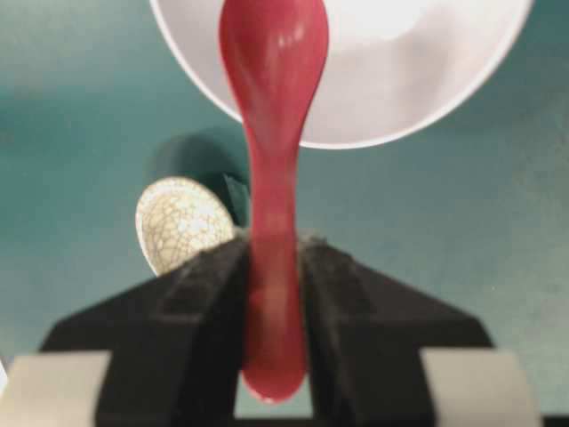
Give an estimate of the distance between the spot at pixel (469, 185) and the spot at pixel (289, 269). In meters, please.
0.181 m
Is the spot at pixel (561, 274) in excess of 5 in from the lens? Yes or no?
yes
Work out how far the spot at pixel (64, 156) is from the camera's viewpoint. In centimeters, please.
37.5 cm
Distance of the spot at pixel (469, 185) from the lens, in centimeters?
30.1 cm
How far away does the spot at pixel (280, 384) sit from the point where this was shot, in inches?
5.6 in
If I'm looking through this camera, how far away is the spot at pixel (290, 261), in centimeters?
15.2 cm
